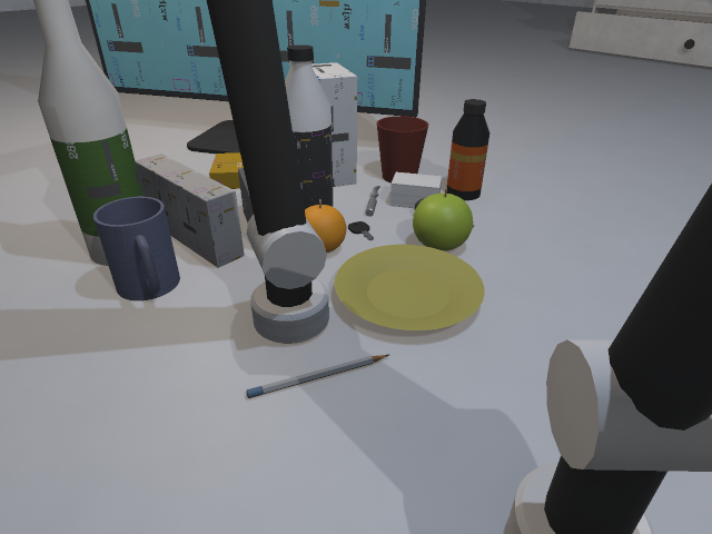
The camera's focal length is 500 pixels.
What's the distance to the point at (589, 108) from the camera position? (Unit: millimeters) Format: JSON
Answer:
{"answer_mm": 1162}
How far is the bottle at pixel (468, 151) from the block at pixel (413, 188)? (Unit: millimeters) Format: JSON
Answer:
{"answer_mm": 94}
Is the bottle at pixel (468, 151) at a shallower depth than the mug at pixel (129, 245)? Format: JSON
Answer:
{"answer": false}
Measure the straight-line distance from the mug at pixel (129, 245) to the point at (425, 115). (Unit: millimeters) Format: JSON
Answer:
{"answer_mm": 788}
